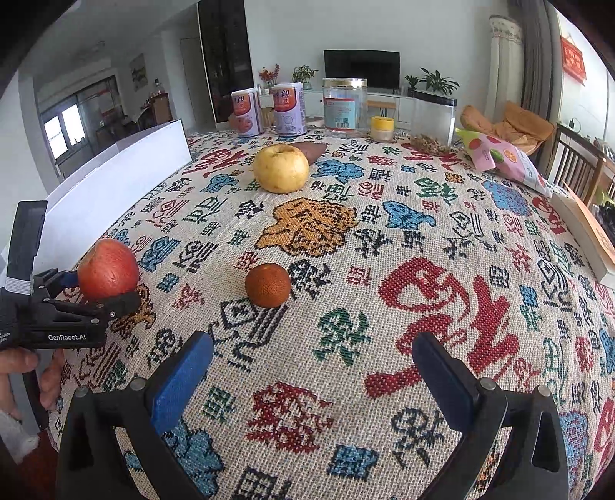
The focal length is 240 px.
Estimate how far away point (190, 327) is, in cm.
15.7
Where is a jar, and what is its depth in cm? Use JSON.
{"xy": [344, 96], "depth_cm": 36.2}
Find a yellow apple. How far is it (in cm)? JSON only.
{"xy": [280, 165], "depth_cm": 24.5}
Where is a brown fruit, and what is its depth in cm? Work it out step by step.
Position in the image: (268, 282)
Edges: (263, 263), (272, 307)
Span in pixels = sqrt((272 - 263)^2 + (307 - 263)^2) = 45 px
Physical span ≈ 3.0 cm
Distance from the camera = focal length * physical span / span in pixels = 240 * 3.0 / 45 = 16.0 cm
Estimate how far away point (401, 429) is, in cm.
10.1
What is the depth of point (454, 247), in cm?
18.2
